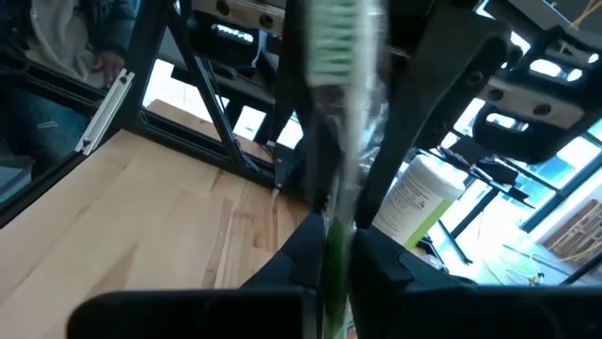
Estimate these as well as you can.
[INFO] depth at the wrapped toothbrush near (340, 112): 87 mm.
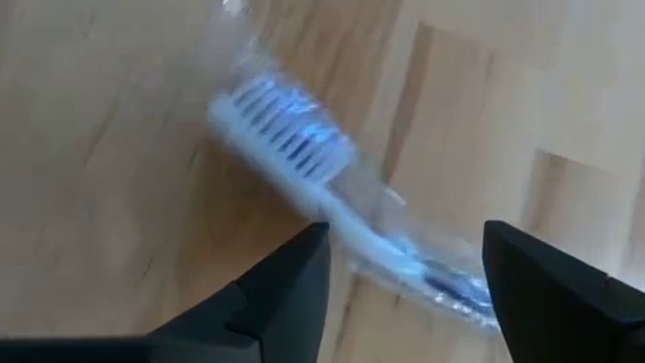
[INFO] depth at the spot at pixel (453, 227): 119 mm.
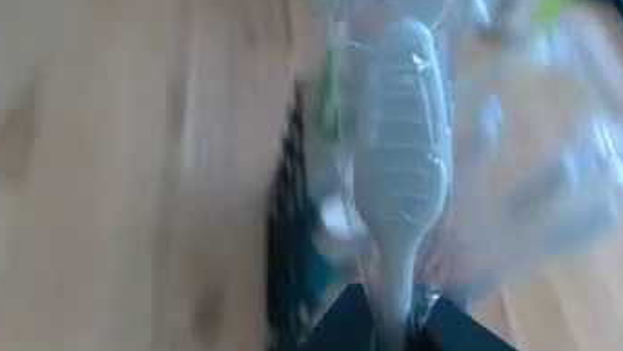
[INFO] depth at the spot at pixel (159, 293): 344 mm.
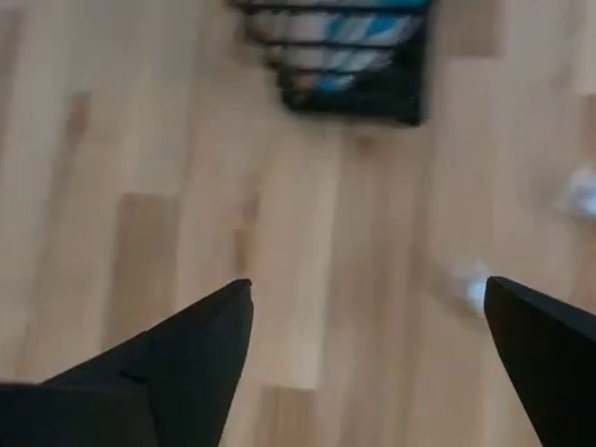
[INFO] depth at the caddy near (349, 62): 225 mm.
